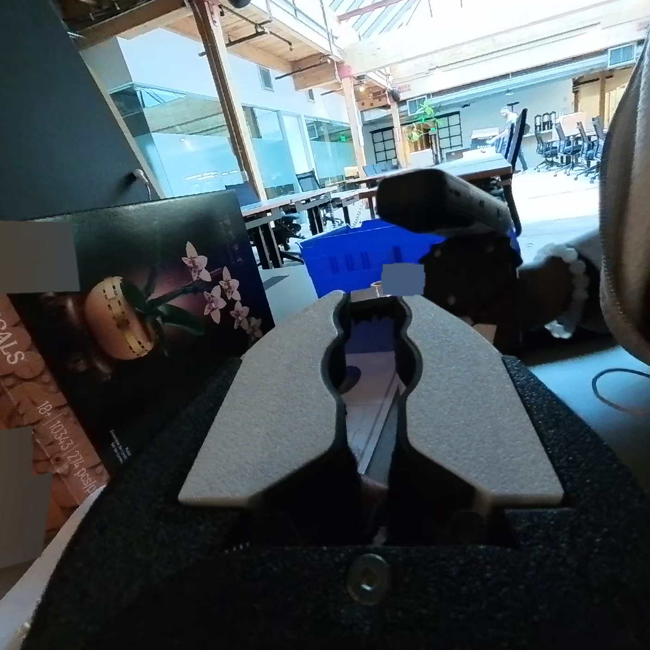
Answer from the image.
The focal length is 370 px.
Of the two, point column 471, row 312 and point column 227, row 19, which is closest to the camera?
point column 471, row 312
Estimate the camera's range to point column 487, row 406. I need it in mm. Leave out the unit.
76
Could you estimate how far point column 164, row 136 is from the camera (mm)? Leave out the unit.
4805
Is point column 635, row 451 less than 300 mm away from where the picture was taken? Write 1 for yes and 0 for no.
1
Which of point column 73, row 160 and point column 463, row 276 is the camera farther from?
point column 73, row 160
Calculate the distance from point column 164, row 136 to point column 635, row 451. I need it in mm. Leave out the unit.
5589
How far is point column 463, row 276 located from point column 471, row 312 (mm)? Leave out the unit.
27
